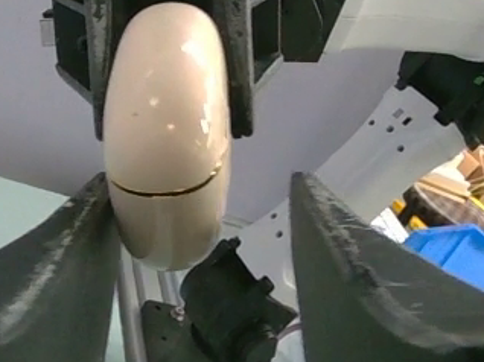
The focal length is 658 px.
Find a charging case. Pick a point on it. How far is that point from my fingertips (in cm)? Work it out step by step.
Where the fingertips would meet: pixel (208, 186), depth ≈ 14.9 cm
Charging case: pixel (167, 125), depth ≈ 11.5 cm
Ahead = object depth − fingertip depth = 11.5 − 14.9 = -3.4 cm
Right of the fingertips ≈ -0.7 cm
Down from the fingertips ≈ -1.5 cm
Total distance = √(ahead² + right² + down²) = √((-3.4)² + (-0.7)² + (-1.5)²) = 3.8 cm
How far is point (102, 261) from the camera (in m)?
0.106
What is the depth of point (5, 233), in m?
0.653
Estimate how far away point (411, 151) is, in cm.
49.3
